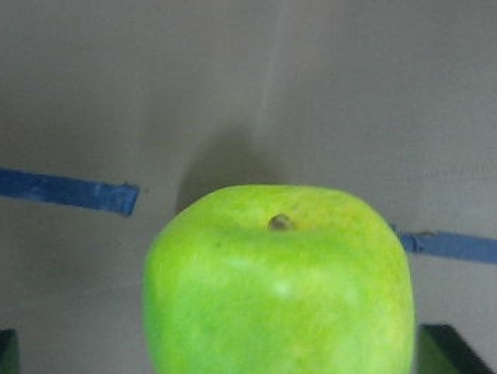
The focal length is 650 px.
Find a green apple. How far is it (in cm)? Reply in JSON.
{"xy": [278, 308], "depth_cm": 16.0}
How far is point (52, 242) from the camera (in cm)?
22.5
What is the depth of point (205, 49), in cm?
21.7
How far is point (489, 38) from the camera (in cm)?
22.6
